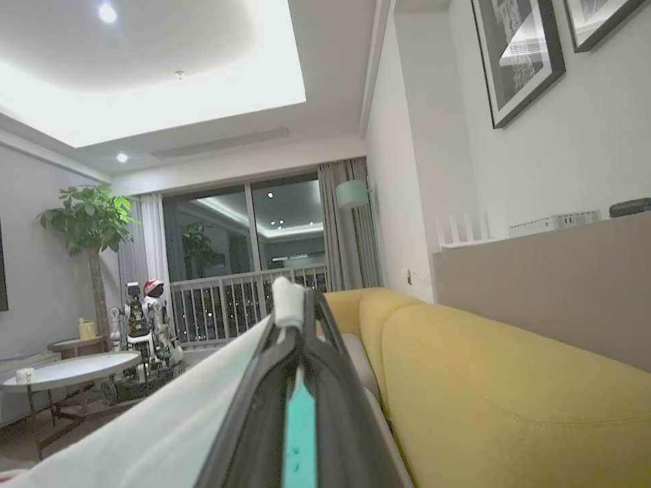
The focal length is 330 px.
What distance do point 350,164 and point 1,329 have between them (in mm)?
3591

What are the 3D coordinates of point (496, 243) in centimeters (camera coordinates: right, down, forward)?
(49.6, 0.1, 102.2)

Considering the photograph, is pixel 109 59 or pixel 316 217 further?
pixel 316 217

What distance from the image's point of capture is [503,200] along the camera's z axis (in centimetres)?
153.3

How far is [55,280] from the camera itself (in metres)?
2.83

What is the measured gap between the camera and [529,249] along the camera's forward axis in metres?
0.85

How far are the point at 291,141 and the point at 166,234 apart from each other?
1.96 m

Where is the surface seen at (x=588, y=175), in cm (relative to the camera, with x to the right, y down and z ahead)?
(75.3, -19.4, 102.3)

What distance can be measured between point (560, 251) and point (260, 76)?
103.27 inches

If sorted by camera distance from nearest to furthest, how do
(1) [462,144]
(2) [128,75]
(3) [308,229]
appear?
(1) [462,144]
(2) [128,75]
(3) [308,229]

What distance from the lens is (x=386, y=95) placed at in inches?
94.55

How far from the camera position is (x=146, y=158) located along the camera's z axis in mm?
3703

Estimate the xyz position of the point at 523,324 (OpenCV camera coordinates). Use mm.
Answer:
(523, 217, 912)

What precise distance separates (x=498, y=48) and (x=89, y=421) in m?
3.16

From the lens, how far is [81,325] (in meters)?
2.70

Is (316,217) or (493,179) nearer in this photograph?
(493,179)

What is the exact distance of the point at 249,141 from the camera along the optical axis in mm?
3806

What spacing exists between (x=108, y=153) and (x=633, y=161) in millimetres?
4045

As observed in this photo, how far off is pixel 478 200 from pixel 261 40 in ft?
5.90

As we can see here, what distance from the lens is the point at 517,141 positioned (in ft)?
4.51

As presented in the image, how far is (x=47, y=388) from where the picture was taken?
5.297 ft

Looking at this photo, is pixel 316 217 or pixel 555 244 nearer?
pixel 555 244

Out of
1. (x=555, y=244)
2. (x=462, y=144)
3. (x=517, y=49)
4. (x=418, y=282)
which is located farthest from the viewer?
(x=418, y=282)
